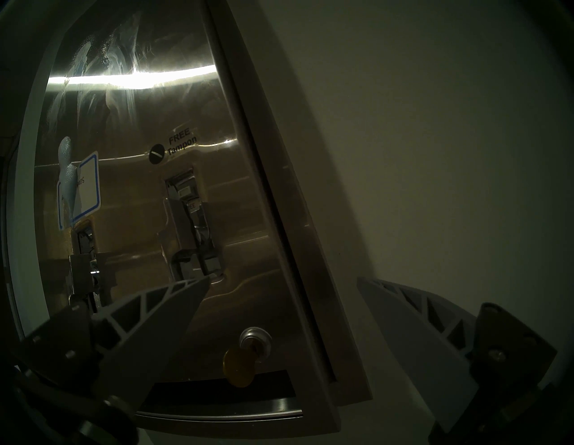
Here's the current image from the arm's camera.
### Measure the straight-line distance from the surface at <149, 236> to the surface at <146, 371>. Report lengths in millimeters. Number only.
117

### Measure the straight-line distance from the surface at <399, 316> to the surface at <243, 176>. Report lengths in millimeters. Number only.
116

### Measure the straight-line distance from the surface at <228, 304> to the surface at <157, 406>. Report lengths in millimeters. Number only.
124

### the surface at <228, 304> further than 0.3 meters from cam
No

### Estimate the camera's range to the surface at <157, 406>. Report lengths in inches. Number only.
5.9

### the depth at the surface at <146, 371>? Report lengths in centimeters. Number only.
6.3

